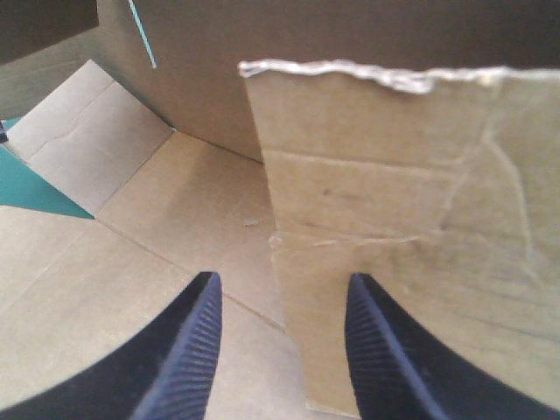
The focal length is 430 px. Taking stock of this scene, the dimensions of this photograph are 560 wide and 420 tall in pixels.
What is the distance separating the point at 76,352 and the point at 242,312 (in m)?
0.105

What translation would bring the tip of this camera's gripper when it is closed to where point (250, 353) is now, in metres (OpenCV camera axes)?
(-0.017, 0.059, 0.120)

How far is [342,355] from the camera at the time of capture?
0.164 m

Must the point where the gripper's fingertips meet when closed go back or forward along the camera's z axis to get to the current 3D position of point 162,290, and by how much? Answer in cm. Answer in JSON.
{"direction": "forward", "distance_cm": 15.8}

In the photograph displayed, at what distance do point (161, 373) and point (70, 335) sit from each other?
239mm

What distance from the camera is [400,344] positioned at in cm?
8.3

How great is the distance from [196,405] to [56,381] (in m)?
0.209

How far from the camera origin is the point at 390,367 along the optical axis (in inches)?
3.20

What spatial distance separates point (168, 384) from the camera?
0.230 feet

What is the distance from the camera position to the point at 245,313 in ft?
0.847

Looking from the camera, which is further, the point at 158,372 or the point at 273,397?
the point at 273,397

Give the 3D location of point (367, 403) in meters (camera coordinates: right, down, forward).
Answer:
(0.020, 0.049, 0.099)

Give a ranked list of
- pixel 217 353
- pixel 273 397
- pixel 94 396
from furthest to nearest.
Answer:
pixel 273 397
pixel 217 353
pixel 94 396

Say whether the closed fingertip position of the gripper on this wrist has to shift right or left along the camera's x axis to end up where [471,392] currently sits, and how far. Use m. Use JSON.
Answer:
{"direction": "right", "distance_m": 0.028}

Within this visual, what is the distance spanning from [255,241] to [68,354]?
0.132 metres

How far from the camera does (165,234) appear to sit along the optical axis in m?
0.307

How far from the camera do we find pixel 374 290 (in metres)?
0.106

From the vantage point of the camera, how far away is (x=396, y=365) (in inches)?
3.05

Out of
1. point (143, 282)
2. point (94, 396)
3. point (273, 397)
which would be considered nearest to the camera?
point (94, 396)

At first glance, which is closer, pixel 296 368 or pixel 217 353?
pixel 217 353

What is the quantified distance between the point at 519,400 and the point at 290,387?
0.181 metres

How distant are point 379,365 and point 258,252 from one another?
0.198 m

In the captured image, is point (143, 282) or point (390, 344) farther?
point (143, 282)

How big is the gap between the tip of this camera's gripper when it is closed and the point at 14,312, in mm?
250

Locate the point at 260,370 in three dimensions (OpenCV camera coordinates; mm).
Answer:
(-10, 98, 236)

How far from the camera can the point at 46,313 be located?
28.6 cm

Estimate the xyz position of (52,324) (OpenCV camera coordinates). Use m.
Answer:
(-0.146, 0.087, 0.281)
